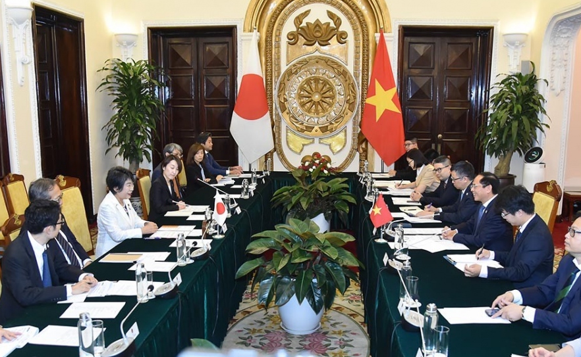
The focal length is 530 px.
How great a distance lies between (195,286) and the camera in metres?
2.85

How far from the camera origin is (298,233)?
3373 mm

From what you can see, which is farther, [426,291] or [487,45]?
[487,45]

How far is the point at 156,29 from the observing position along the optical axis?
309 inches

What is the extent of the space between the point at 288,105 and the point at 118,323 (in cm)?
612

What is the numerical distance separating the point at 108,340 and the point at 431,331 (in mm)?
1208

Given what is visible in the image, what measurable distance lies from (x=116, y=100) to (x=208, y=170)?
68.1 inches

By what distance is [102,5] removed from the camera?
295 inches

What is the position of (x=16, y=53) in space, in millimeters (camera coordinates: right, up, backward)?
(-2750, 1255, -5424)

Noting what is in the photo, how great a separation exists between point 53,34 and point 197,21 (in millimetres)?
2098

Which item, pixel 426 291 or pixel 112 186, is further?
pixel 112 186

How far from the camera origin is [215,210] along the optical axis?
3.64 meters

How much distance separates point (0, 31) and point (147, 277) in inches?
154

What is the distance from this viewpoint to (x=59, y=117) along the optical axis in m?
6.42

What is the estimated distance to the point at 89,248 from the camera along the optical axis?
193 inches

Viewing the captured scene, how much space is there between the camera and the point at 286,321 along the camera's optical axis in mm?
3791

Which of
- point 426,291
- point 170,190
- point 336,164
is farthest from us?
point 336,164

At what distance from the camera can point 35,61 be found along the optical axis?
5736mm

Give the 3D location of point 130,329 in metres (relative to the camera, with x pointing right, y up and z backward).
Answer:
(-0.62, -0.58, -2.04)

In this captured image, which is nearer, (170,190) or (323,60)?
(170,190)

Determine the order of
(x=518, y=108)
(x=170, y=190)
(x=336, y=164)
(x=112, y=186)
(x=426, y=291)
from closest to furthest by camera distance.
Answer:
(x=426, y=291)
(x=112, y=186)
(x=170, y=190)
(x=518, y=108)
(x=336, y=164)

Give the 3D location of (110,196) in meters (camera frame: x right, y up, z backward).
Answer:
(-1.25, -0.12, -3.70)

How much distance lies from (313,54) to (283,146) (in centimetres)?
141
